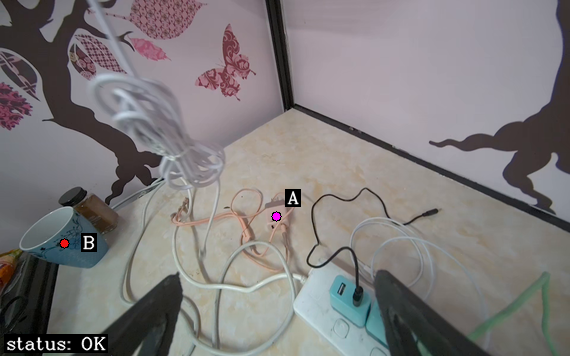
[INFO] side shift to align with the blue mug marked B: 362 mm to the left
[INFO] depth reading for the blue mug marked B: 345 mm
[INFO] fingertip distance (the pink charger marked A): 277 mm
